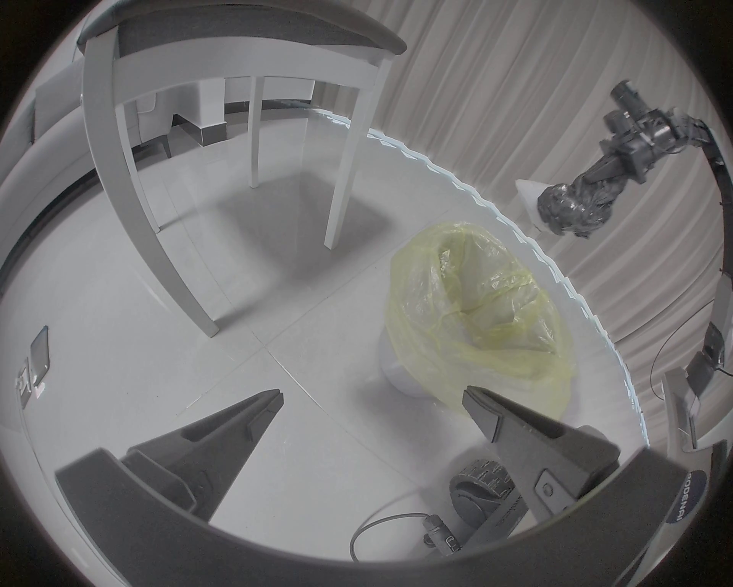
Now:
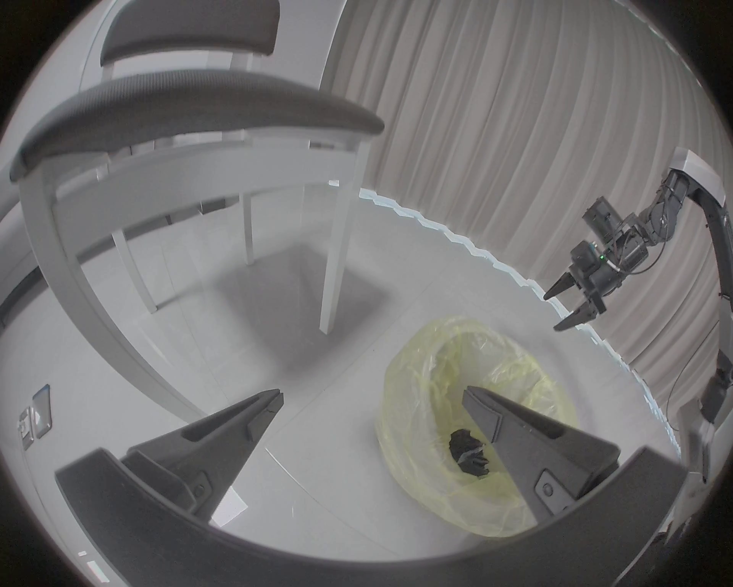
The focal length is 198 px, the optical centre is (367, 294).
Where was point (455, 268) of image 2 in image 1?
[458, 211]
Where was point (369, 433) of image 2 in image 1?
[369, 340]
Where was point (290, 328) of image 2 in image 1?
[295, 242]
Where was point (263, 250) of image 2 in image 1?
[268, 176]
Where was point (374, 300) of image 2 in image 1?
[377, 226]
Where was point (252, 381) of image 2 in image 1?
[256, 288]
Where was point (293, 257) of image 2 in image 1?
[298, 183]
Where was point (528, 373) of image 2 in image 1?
[528, 285]
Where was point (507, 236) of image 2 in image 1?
[514, 190]
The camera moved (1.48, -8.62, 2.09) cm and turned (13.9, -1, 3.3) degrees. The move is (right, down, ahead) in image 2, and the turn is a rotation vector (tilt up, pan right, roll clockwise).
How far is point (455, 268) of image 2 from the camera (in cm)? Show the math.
Same point in image 1: (458, 211)
Lens distortion: too large to triangulate
Estimated depth ≈ 95.5 cm
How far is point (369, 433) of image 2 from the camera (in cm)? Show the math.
Same point in image 1: (369, 340)
Lens distortion: too large to triangulate
Estimated depth ≈ 33.4 cm
